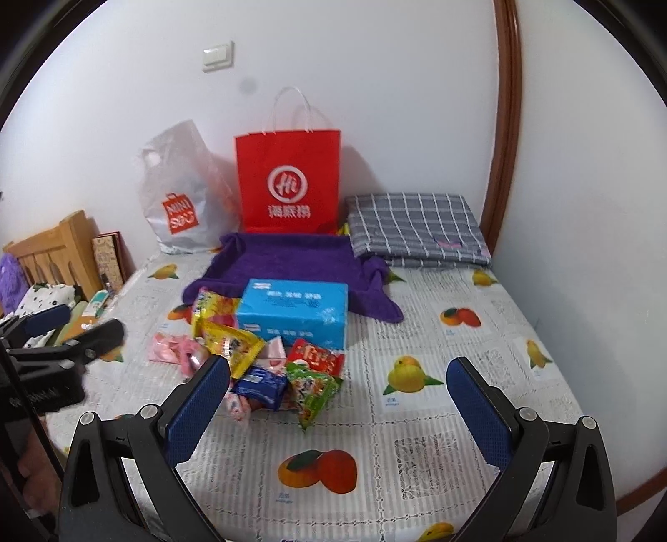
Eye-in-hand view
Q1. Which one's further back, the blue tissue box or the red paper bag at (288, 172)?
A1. the red paper bag

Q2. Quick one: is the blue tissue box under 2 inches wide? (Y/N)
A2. N

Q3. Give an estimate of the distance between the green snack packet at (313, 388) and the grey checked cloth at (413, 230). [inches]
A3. 18.1 inches

